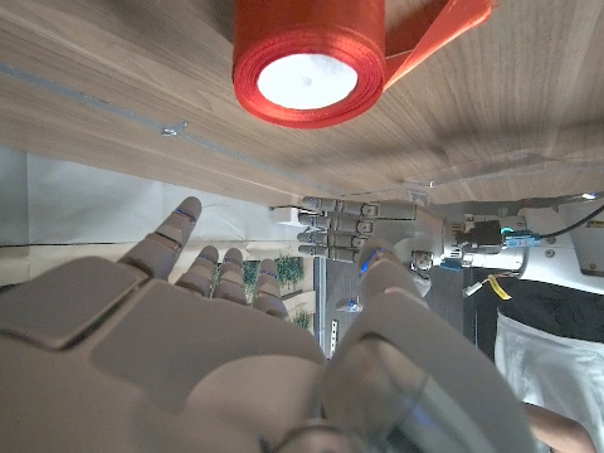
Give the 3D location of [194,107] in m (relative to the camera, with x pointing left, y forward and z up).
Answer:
(0.111, 0.278, 0.112)

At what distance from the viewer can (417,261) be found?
377 mm

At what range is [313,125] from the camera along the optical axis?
0.21m

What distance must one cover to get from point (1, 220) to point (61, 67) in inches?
12.10

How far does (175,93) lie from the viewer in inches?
9.94

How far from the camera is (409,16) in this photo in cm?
17.8

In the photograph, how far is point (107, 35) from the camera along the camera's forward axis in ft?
0.60

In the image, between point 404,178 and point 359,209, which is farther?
point 404,178

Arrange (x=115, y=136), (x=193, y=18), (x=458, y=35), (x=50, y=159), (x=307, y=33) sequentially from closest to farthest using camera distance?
(x=307, y=33) < (x=193, y=18) < (x=458, y=35) < (x=115, y=136) < (x=50, y=159)

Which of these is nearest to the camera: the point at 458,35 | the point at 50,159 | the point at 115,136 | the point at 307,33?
the point at 307,33

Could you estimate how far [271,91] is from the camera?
0.582 feet

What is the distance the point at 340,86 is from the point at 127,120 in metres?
0.26

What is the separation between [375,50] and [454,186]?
0.51 metres

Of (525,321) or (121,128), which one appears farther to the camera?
(525,321)

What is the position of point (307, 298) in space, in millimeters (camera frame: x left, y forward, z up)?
(-16, 1052, -253)

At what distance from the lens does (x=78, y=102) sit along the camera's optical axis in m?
0.27

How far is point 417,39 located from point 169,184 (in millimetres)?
547

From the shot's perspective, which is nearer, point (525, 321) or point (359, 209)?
point (359, 209)

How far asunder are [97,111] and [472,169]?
20.70 inches

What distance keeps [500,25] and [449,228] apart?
23.7cm

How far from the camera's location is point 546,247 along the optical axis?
34.3cm

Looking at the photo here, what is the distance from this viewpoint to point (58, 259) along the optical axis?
0.41 m

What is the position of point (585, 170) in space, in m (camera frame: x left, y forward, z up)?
(-0.428, 0.476, 0.078)
